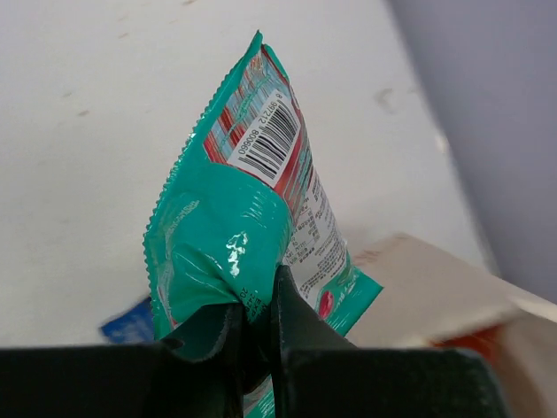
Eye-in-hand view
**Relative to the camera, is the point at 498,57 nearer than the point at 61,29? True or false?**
false

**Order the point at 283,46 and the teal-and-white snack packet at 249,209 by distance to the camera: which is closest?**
the teal-and-white snack packet at 249,209

